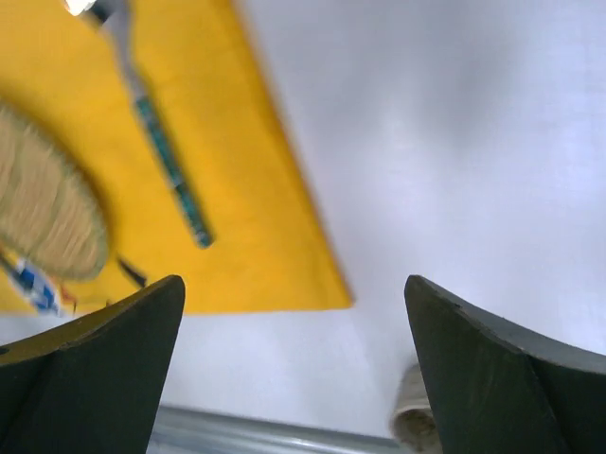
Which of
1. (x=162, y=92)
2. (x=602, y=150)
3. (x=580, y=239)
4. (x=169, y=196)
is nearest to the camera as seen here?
(x=602, y=150)

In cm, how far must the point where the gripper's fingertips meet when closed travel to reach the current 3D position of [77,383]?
8.5

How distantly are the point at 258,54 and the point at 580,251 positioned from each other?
200 mm

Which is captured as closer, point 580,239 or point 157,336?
point 157,336

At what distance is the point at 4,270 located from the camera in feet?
1.514

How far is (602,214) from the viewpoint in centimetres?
17.9

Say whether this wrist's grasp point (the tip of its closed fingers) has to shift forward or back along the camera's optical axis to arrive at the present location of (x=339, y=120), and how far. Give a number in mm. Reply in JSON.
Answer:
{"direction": "forward", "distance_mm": 54}

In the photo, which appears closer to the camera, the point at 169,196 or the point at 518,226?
the point at 518,226

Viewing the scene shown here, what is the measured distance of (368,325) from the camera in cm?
27.9

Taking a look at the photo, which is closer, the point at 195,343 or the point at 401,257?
the point at 401,257

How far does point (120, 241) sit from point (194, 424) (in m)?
0.300

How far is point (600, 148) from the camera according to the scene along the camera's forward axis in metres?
0.166

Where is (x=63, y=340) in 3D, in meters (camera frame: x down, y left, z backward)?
(0.025, 0.053, -0.082)

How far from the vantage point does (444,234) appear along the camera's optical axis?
216 mm

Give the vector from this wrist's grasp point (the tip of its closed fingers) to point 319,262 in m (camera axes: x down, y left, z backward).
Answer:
(0.003, -0.015, -0.113)

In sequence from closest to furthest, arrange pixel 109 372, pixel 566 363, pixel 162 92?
pixel 566 363 < pixel 109 372 < pixel 162 92

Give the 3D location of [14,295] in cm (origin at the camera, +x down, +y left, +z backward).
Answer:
(8.8, 38.6, -49.1)

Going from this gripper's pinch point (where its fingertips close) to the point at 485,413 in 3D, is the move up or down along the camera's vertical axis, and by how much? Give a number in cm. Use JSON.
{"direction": "down", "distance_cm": 2.3}

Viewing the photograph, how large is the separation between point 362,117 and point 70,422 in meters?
0.177

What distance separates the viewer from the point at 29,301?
483 millimetres

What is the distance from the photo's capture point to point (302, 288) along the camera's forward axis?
0.926 ft

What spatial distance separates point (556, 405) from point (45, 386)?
0.300 feet

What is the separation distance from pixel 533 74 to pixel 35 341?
0.201 metres

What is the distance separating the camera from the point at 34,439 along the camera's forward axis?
67 mm

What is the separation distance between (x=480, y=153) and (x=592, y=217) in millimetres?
63

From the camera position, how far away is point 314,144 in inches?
8.51

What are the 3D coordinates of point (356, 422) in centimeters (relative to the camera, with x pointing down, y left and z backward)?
(18.5, -5.2, -35.5)
